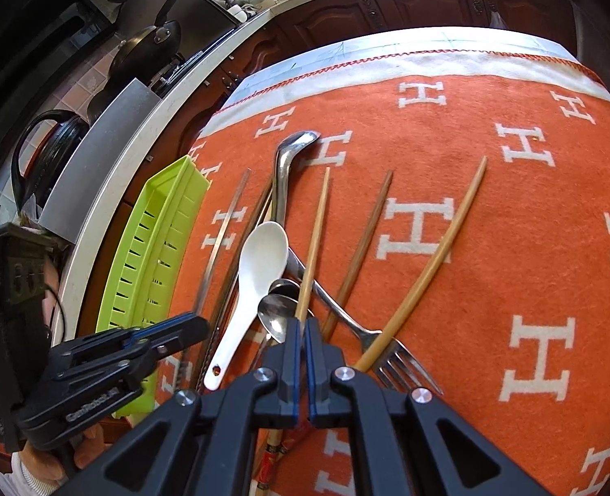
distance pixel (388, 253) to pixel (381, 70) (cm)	23
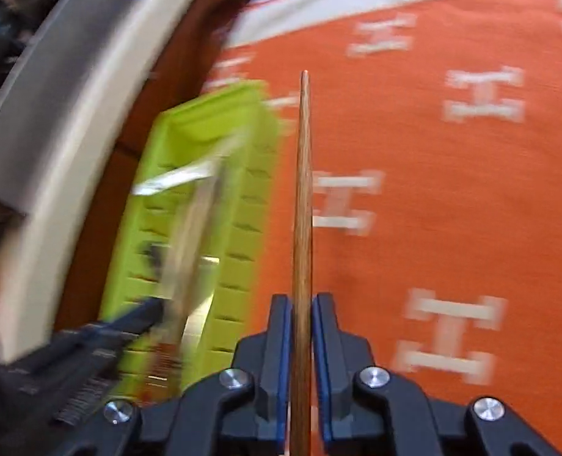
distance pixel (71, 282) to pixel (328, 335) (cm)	35
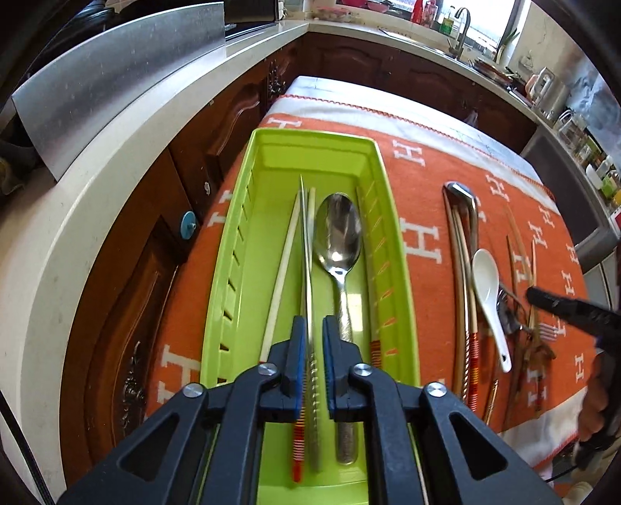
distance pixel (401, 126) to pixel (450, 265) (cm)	25
